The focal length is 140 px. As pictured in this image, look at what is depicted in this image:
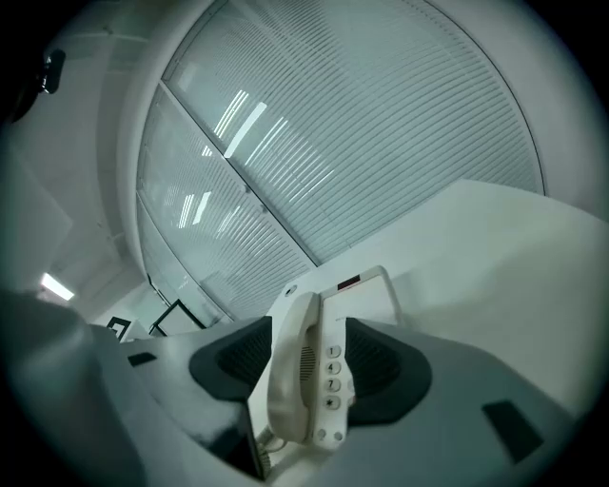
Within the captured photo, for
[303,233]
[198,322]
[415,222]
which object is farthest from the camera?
[198,322]

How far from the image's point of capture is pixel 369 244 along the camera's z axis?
43.3 cm

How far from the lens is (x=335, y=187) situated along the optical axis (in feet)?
1.526

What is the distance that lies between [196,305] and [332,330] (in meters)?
2.064

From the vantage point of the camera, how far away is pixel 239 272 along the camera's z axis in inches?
32.19

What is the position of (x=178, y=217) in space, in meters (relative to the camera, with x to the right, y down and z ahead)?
(-0.905, -0.186, 0.818)

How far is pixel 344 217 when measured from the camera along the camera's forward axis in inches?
19.68

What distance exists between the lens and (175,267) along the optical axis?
47.82 inches

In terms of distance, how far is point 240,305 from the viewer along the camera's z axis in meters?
1.011

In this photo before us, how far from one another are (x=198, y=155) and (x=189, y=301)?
187.3 cm

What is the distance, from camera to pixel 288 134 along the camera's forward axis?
42.8cm

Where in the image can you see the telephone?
(314,380)

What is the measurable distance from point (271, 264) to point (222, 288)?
606 millimetres

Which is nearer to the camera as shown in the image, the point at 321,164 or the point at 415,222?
the point at 415,222

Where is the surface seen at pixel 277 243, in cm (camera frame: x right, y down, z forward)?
(-12.6, 0.2, 63.0)

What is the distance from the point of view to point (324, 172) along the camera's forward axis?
0.454 meters

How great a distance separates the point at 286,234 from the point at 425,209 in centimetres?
49.2

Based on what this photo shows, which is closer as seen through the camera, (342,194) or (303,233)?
(342,194)
